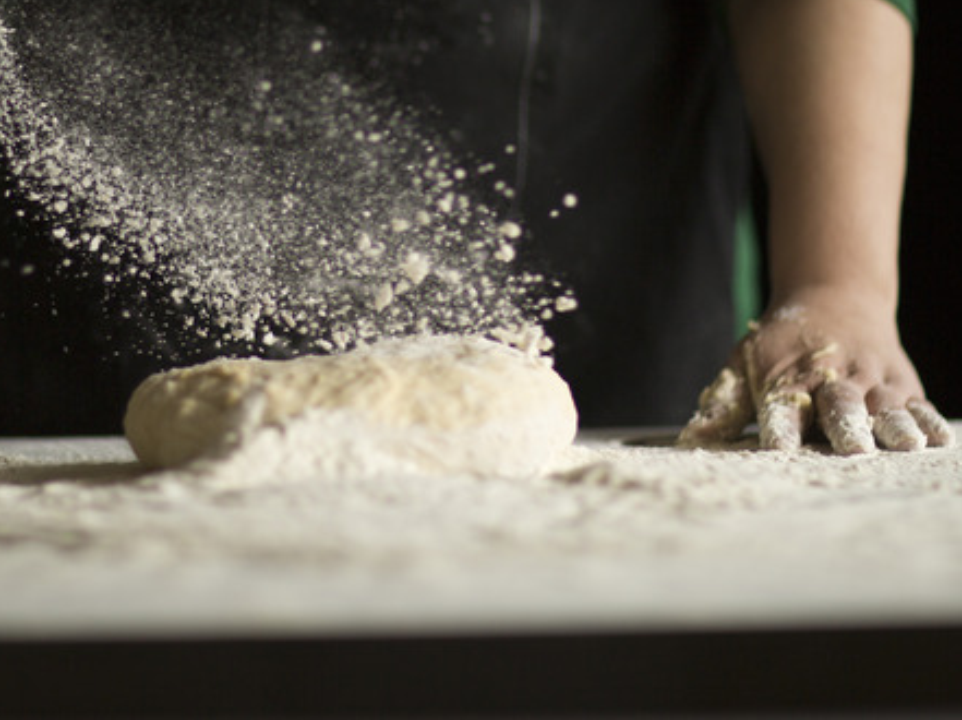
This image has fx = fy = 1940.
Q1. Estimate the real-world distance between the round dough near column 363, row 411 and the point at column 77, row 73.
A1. ~32.5cm

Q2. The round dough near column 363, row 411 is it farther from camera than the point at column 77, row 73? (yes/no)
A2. no

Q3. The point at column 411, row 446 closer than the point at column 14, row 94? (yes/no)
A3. yes

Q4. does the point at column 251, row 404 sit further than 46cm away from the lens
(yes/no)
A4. yes

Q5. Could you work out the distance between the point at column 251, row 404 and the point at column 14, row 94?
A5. ~29.7cm

